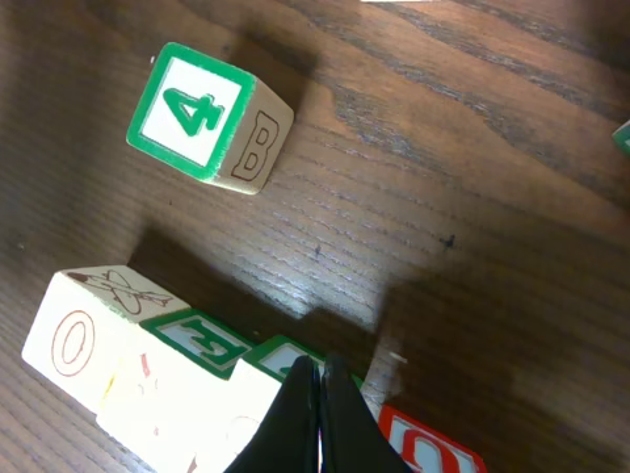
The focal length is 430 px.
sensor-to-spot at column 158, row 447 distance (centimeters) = 10.8
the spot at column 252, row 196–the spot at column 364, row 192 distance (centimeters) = 3.5
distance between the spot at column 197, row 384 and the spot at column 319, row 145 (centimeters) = 7.5
